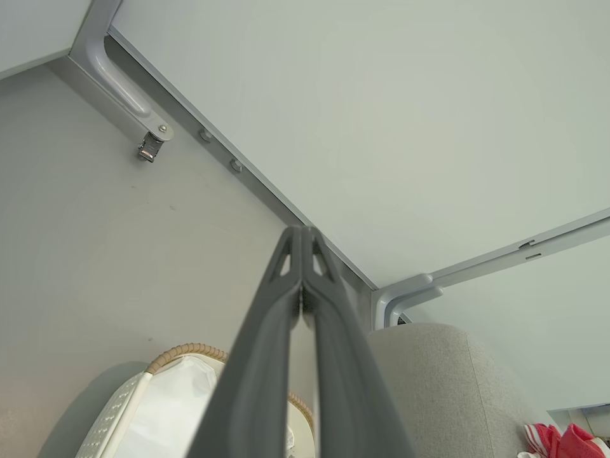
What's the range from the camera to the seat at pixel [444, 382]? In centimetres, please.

53.8 cm

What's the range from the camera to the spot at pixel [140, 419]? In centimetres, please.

35.0 cm

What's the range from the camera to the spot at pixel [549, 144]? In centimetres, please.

57.3 cm

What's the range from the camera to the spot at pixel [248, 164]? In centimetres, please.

69.6 cm

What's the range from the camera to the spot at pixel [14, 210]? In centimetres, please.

38.4 cm

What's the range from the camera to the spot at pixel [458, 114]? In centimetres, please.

56.3 cm

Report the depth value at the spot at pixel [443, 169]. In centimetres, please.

64.3 cm

